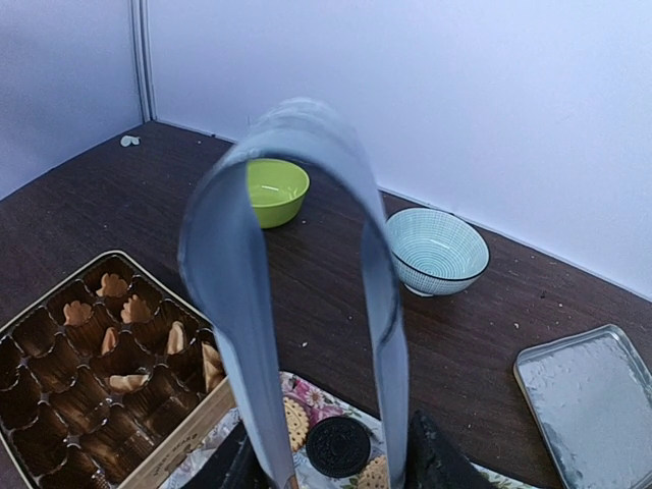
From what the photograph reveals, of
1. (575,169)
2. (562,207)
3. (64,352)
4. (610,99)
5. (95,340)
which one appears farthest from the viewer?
(562,207)

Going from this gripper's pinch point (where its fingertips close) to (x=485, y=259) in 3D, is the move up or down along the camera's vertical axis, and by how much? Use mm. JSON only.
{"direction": "up", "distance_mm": 38}

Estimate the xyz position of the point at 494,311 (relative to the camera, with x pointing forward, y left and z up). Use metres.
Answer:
(0.344, -0.178, -0.075)

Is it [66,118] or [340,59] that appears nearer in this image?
[340,59]

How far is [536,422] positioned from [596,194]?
0.322 meters

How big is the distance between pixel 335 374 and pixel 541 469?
7.88 inches

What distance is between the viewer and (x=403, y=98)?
1.473ft

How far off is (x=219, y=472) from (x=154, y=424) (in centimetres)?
20.2

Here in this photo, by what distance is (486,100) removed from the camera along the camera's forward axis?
396mm

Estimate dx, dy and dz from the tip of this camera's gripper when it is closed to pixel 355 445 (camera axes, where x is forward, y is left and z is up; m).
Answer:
(0.123, -0.015, -0.089)

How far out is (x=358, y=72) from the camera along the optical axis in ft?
1.506

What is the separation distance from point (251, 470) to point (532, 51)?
1.555 ft

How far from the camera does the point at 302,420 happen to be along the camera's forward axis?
9.02 inches

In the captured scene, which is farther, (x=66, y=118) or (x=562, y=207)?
(x=66, y=118)

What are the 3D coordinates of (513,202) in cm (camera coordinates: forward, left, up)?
(44.8, -26.3, 5.7)

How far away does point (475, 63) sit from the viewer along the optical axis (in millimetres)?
377

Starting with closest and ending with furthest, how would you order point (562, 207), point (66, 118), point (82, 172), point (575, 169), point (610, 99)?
point (610, 99) → point (575, 169) → point (562, 207) → point (82, 172) → point (66, 118)

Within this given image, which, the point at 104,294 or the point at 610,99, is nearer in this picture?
the point at 104,294

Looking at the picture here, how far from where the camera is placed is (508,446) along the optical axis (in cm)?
22.6

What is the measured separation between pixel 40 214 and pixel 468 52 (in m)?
0.648

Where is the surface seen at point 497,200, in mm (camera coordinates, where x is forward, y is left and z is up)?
(460, -241, 61)

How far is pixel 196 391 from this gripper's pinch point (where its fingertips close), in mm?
170

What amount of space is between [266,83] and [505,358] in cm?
53.1

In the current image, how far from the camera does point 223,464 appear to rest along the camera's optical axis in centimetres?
6.4

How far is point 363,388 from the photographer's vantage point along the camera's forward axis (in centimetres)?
26.8

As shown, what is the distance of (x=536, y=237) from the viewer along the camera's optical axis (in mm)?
457

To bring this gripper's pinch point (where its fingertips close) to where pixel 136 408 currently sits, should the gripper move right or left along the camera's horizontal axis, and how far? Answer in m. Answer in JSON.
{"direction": "left", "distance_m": 0.137}
